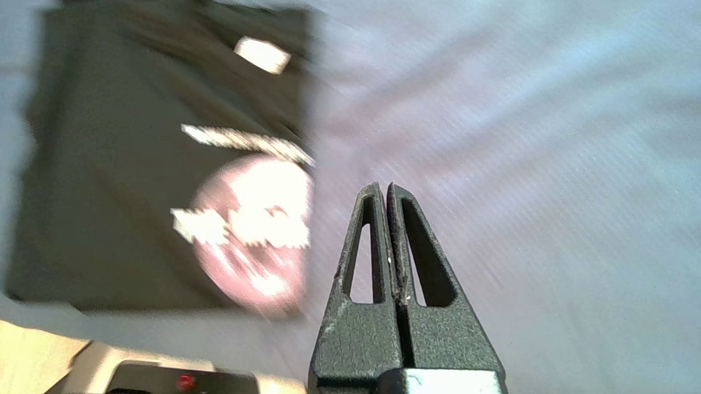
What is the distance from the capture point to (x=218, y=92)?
348 mm

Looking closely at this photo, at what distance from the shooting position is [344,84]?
363 mm

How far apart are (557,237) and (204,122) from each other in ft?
1.181

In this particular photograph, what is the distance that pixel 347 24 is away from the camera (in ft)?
1.227

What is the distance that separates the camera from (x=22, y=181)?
340 mm

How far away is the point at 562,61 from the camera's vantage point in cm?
35.3

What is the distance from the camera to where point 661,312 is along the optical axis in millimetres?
336

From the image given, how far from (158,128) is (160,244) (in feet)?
0.362

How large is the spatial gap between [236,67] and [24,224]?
253 millimetres

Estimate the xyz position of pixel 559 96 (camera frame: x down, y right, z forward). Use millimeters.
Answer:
(-102, 208, 351)

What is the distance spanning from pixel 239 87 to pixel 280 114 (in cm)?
4.9

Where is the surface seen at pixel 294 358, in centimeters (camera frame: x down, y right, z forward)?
(15.2, -5.4, 33.3)

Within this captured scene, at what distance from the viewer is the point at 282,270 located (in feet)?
1.021

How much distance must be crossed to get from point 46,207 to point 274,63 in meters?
0.260

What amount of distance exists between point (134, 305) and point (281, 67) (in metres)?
0.263

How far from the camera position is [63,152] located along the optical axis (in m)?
0.340

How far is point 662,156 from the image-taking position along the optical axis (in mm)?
342

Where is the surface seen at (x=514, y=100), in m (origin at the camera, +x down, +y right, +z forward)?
(-0.097, 0.162, 0.352)
